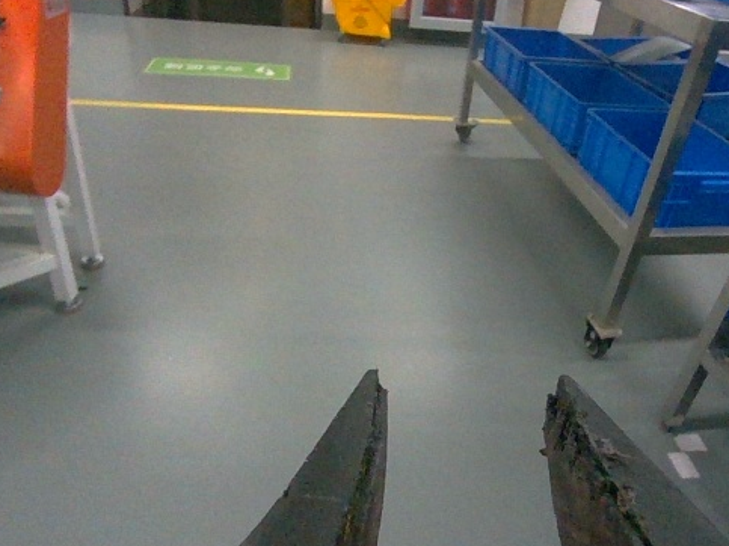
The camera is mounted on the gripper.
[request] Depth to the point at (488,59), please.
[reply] Around 249.7 cm
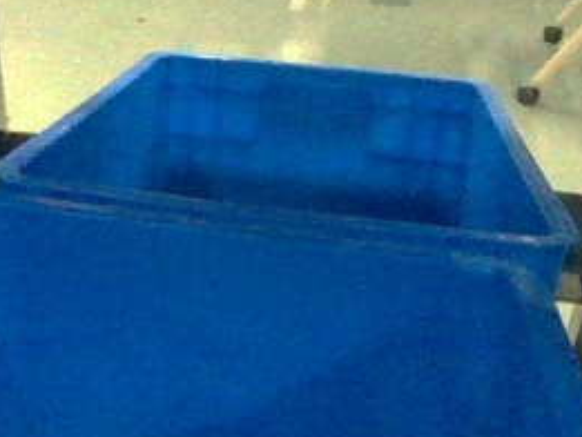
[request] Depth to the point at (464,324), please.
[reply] Around 44.4 cm
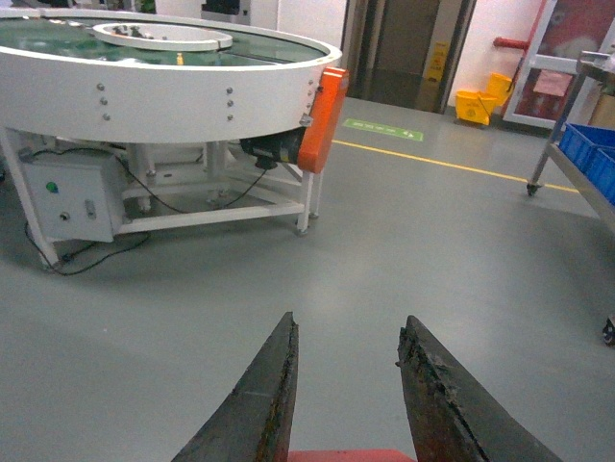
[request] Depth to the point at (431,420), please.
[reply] Around 7.9 cm
